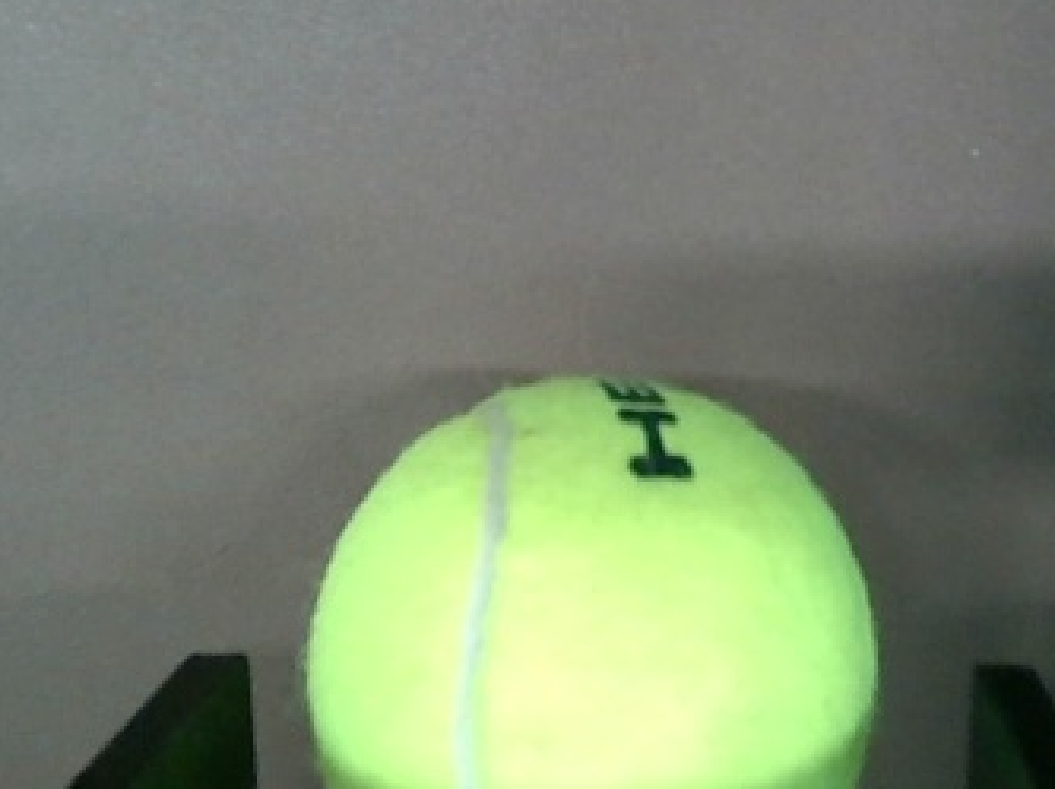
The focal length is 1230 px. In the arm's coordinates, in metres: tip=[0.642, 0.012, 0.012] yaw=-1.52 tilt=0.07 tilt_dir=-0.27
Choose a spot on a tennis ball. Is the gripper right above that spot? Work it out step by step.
Tennis ball: pixel (590, 651)
Spot straight below the gripper: (621, 689)
Error right in the picture ≈ -0.001 m
Error up in the picture ≈ 0.024 m
Picture right, in the arm's axes = (cos(yaw), sin(yaw)) = (cos(-1.52), sin(-1.52)) = (0.051, -0.999)
Picture up, in the arm's axes = (-sin(yaw), cos(yaw)) = (0.999, 0.051)
Move = error right · picture right + error up · picture up = -0.001 · (0.051, -0.999) + 0.024 · (0.999, 0.051) = (0.024, 0.002) m
Target = tip + move = (0.642, 0.012) + (0.024, 0.002) = (0.666, 0.014) m
Distance to move = √(0.024² + 0.002²) = 0.024 m
Lined up (within 0.02 m)? 0.024 ≥ 0.02, so no
